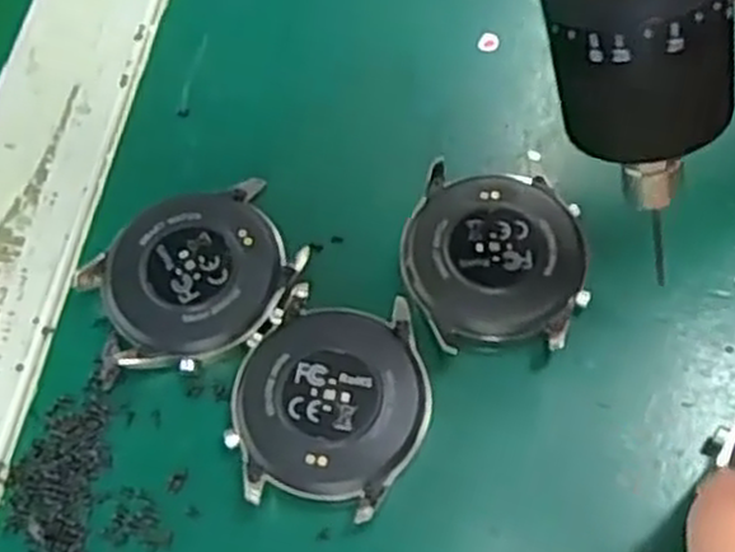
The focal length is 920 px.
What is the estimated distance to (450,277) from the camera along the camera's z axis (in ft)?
0.73

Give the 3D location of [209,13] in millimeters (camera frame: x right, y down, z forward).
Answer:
(-49, -81, 281)

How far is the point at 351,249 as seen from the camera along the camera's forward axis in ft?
0.78

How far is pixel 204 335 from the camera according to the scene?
0.727 feet

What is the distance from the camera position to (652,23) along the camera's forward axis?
0.16m

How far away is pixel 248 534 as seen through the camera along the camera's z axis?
0.685ft

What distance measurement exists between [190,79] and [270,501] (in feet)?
0.42

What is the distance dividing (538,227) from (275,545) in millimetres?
99

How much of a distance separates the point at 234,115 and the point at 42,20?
0.229 feet

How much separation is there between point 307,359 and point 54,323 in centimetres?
6.9

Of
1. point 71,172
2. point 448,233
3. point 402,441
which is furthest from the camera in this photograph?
point 71,172

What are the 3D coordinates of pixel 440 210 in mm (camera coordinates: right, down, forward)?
(19, -17, 233)

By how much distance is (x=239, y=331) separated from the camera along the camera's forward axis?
0.729 ft

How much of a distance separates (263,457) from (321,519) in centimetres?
2.0

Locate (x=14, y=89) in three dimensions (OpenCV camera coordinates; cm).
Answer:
(-10.3, -5.5, 26.9)

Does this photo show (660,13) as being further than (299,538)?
No

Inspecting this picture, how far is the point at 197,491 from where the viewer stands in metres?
0.21

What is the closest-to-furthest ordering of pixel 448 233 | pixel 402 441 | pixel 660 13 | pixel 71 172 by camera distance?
pixel 660 13 < pixel 402 441 < pixel 448 233 < pixel 71 172

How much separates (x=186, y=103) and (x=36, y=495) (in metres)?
0.12

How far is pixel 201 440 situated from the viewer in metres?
0.22

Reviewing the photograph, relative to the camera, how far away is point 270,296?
0.741 ft

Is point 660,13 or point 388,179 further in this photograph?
point 388,179

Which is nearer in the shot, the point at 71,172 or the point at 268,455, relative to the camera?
the point at 268,455
